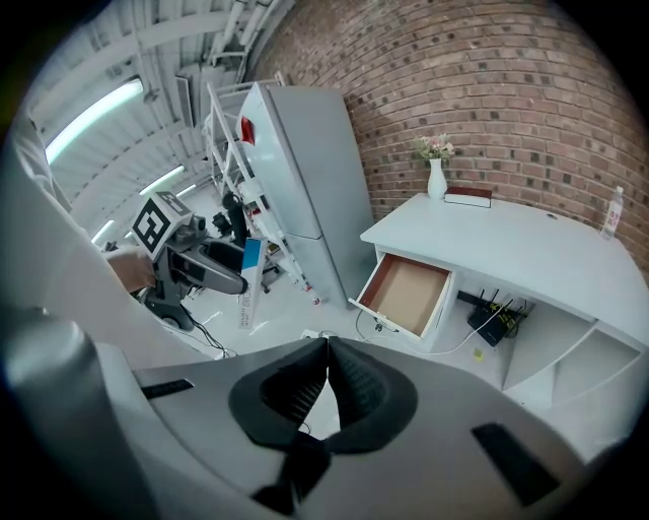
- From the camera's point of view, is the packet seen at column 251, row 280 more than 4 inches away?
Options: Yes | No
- Yes
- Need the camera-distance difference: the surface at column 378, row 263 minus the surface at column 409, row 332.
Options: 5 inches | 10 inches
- 10 inches
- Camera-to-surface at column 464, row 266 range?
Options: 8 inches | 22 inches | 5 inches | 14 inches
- 14 inches
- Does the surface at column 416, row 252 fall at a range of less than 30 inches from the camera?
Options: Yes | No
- Yes
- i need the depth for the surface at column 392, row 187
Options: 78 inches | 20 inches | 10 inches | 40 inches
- 40 inches
